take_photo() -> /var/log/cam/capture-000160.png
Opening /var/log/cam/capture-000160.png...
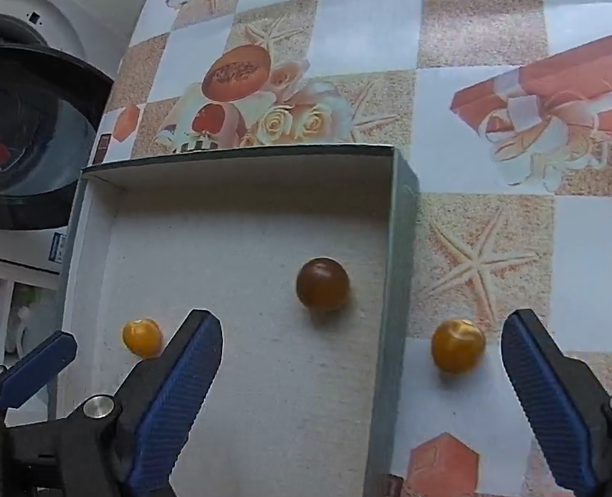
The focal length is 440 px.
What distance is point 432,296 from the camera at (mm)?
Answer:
177
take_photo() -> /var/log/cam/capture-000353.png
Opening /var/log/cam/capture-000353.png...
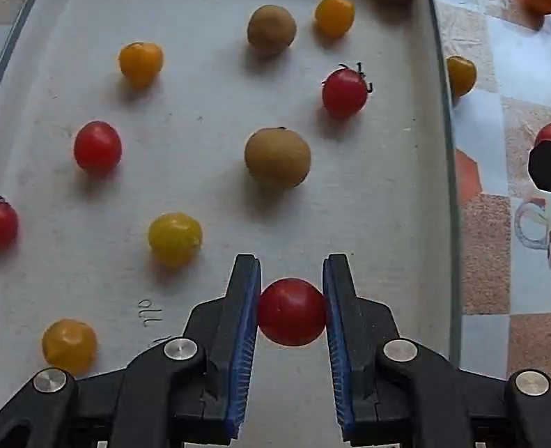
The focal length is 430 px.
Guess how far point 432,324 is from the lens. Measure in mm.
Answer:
174
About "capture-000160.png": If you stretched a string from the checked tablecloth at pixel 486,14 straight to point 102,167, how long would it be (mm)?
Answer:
237
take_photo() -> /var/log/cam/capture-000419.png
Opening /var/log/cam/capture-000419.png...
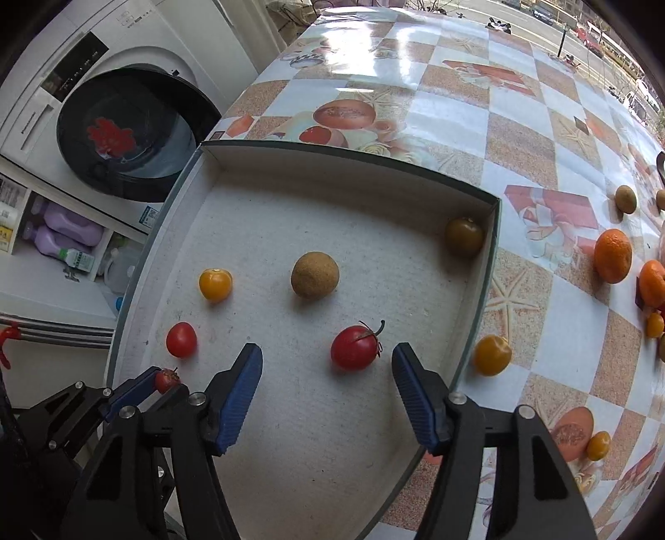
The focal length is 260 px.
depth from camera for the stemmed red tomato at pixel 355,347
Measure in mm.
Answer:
117
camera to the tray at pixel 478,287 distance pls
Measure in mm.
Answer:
103
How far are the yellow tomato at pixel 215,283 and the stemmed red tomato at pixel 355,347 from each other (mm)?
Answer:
90
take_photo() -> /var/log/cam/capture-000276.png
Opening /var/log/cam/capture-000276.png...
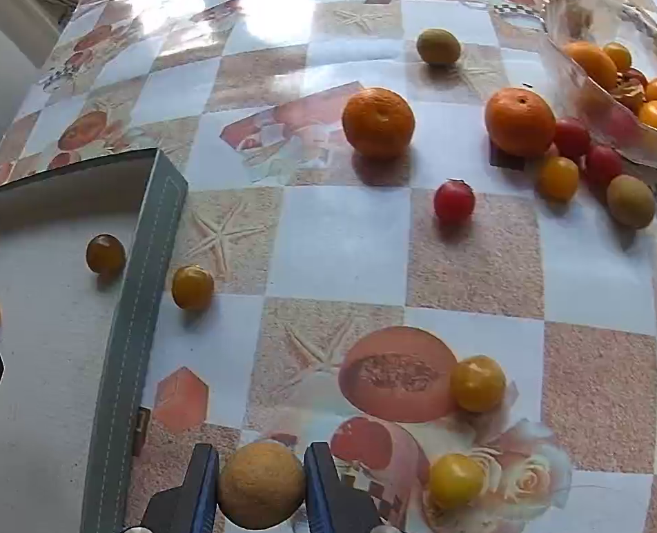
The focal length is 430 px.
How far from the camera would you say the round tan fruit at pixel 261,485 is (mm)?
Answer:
97
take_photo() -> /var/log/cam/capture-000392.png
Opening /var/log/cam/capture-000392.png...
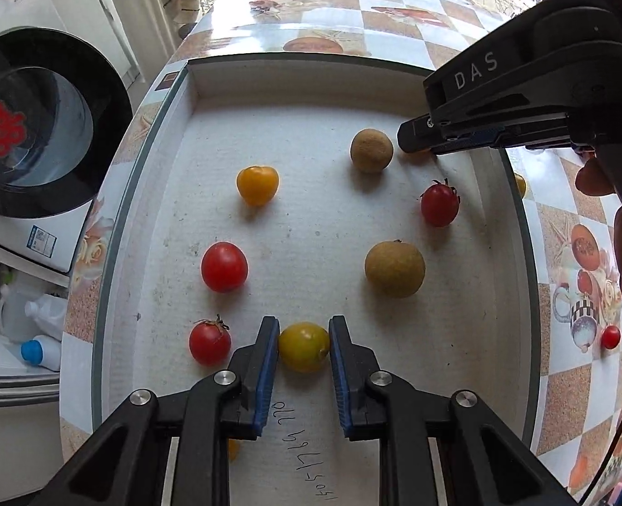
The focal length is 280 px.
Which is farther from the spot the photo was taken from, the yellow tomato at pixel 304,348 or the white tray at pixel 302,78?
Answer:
white tray
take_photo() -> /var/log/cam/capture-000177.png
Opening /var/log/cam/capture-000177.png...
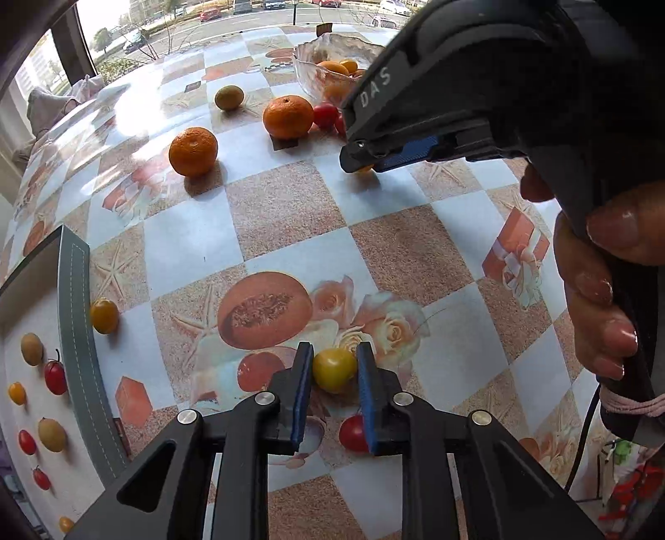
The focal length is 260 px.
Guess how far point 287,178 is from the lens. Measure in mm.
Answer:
163
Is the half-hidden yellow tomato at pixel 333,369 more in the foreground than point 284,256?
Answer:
Yes.
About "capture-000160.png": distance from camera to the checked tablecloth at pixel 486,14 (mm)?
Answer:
186
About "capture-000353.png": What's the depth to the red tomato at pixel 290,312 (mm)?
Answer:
113
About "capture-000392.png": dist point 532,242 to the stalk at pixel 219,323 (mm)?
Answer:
204
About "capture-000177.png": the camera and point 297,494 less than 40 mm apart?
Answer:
No.
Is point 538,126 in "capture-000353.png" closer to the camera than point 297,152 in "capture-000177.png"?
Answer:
No.
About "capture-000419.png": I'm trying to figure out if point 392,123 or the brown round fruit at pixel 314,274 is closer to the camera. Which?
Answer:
brown round fruit at pixel 314,274
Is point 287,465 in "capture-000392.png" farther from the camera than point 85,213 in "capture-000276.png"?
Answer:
No.
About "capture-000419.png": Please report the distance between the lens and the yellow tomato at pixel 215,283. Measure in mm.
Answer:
143
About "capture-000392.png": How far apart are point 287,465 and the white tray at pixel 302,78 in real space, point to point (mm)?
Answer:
231
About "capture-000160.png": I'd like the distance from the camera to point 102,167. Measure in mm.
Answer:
250
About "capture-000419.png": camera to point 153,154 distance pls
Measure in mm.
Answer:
605
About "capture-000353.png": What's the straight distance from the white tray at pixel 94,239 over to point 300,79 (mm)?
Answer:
125
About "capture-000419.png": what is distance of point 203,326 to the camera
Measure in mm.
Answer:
159
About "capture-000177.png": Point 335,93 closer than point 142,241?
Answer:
No.
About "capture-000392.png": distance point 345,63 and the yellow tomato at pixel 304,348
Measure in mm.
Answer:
173
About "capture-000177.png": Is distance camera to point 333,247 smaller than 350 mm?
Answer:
Yes.
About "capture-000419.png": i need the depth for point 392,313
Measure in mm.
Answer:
134
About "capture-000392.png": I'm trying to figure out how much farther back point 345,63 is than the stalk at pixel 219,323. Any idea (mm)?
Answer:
36
